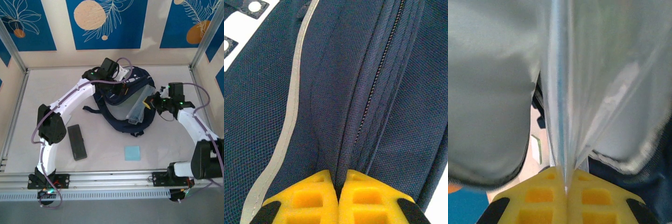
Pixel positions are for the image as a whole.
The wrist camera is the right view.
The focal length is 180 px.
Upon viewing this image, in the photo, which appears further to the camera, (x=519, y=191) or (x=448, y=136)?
(x=448, y=136)

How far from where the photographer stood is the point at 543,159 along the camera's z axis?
1.699 ft

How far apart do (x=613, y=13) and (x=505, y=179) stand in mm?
177

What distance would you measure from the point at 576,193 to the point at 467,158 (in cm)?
12.1

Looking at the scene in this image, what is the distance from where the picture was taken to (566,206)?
0.061m

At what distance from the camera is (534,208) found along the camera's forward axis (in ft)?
0.193

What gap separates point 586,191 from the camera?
7.1 centimetres

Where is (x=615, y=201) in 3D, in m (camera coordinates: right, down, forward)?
(0.019, 0.031, 0.062)

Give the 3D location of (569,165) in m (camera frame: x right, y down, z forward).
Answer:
(0.005, 0.024, 0.084)

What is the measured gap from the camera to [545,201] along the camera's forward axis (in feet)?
0.239

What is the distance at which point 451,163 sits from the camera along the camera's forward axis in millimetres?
146

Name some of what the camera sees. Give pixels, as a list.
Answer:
- clear plastic pouch [570,70]

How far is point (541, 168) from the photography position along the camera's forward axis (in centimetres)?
54.0

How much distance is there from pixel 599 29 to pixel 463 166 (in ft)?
0.523

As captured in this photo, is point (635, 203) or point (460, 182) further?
point (460, 182)

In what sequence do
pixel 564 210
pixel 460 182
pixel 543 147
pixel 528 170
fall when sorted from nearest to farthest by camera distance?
pixel 564 210 → pixel 460 182 → pixel 543 147 → pixel 528 170

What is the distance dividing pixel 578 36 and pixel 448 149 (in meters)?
0.139

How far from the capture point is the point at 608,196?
6.8cm
